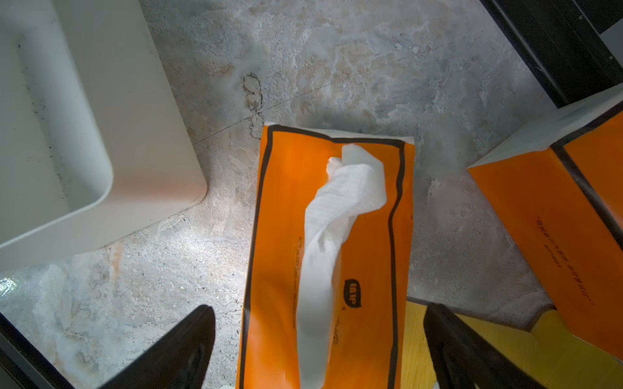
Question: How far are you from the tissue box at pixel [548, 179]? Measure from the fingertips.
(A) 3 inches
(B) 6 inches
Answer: (B) 6 inches

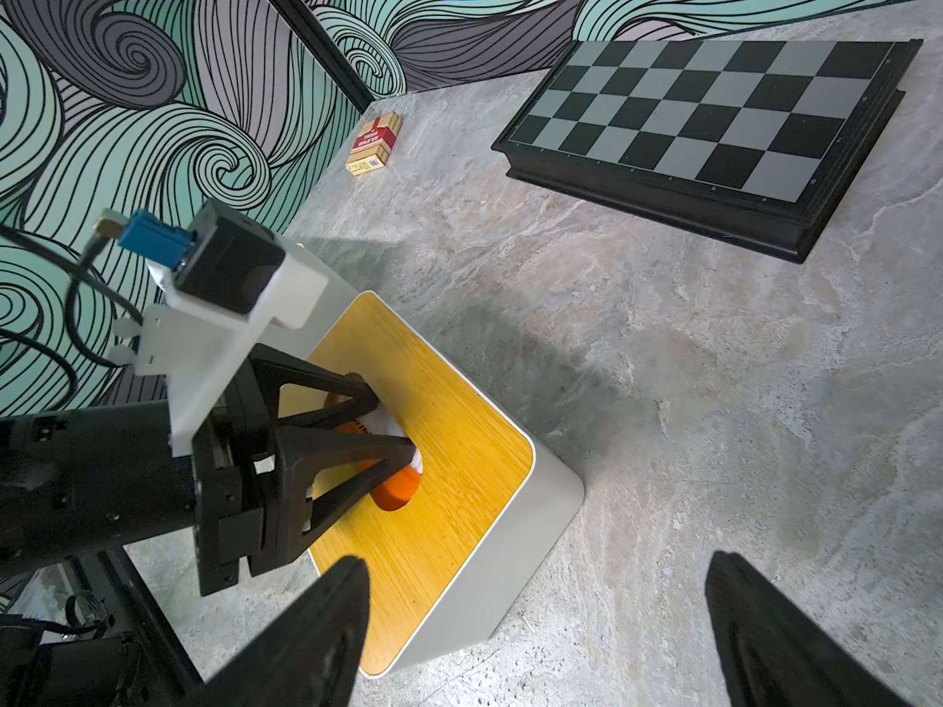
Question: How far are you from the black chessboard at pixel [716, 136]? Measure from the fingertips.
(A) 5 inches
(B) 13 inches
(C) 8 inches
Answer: (B) 13 inches

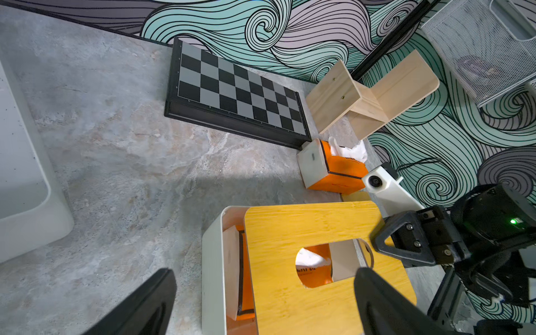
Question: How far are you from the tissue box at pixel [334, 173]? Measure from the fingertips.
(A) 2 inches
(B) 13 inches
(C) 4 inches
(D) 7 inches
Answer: (B) 13 inches

